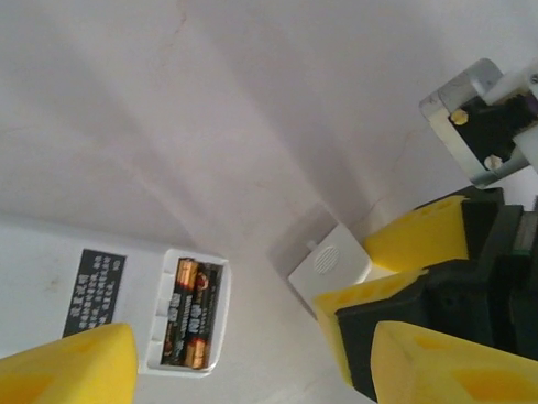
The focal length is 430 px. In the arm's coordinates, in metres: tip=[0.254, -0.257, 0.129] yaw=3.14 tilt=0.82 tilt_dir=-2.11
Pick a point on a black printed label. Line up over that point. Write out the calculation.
Black printed label: at (94, 299)
Going straight down, the gripper lands at: (142, 318)
Gap right in the image ≈ -0.020 m
Gap up in the image ≈ 0.007 m
Image right, in the arm's axes = (cos(yaw), sin(yaw)) = (cos(3.14), sin(3.14)) = (-1.000, 0.002)
Image up, in the arm's axes = (-sin(yaw), cos(yaw)) = (-0.002, -1.000)
Move = gap right × image right + gap up × image up = -0.020 × (-1.000, 0.002) + 0.007 × (-0.002, -1.000) = (0.020, -0.007) m
Target = tip + move = (0.254, -0.257) + (0.020, -0.007) = (0.274, -0.264) m
Length of the move = √(0.020² + (-0.007)²) = 0.021 m
Lined up before the move (within 0.02 m)? 0.021 ≥ 0.02, so no
